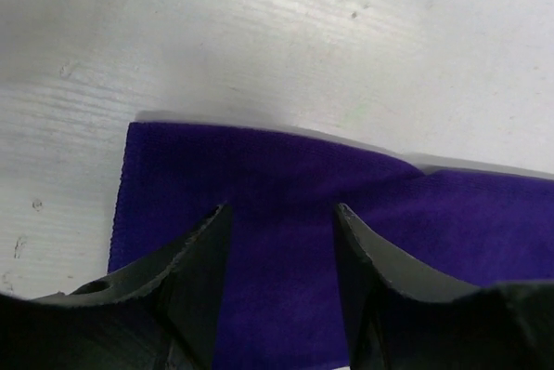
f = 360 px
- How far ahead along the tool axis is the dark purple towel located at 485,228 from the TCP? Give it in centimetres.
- Roughly 3.5 centimetres ahead of the tips.
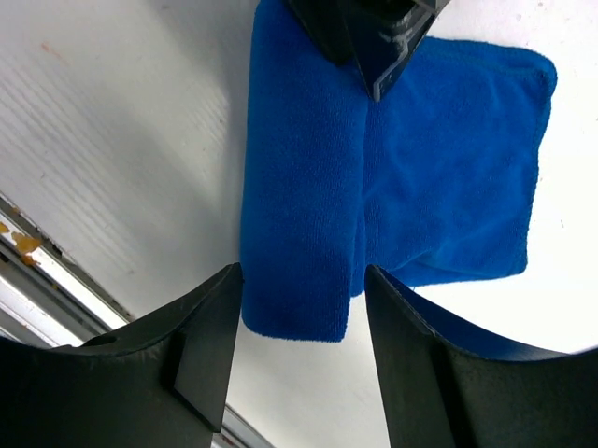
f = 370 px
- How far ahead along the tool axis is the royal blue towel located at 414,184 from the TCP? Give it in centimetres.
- Roughly 7.1 centimetres ahead of the tips.
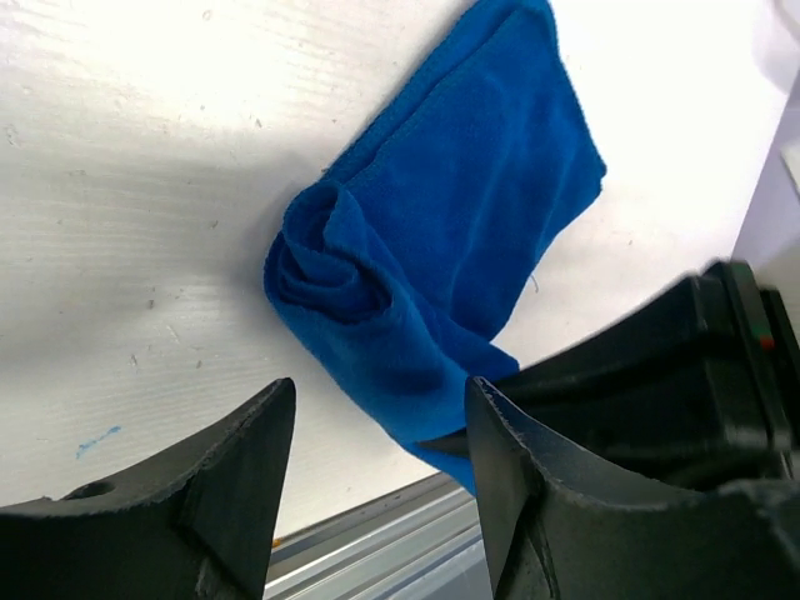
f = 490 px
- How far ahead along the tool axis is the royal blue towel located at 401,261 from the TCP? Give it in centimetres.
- Roughly 8.5 centimetres ahead of the tips.
